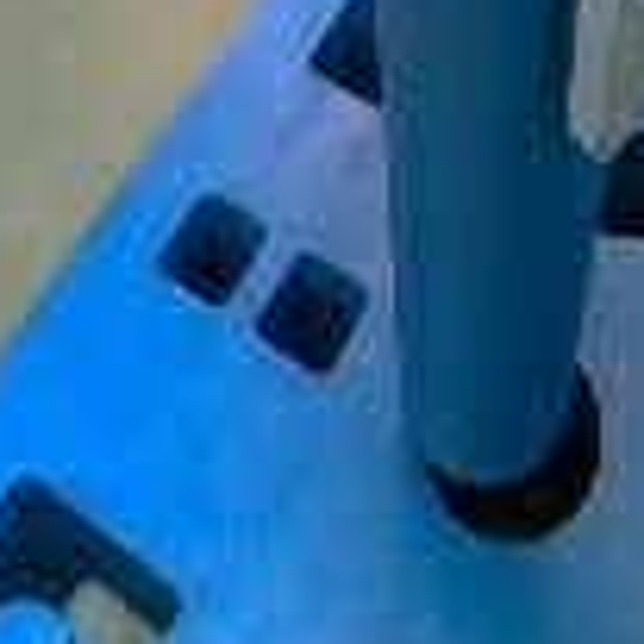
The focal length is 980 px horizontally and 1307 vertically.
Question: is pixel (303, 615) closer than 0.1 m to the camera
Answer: No

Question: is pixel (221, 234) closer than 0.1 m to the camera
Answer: No

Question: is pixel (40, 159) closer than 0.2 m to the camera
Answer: No

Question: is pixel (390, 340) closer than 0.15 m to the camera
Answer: No

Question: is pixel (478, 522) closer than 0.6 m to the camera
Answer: Yes

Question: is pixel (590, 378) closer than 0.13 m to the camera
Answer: No

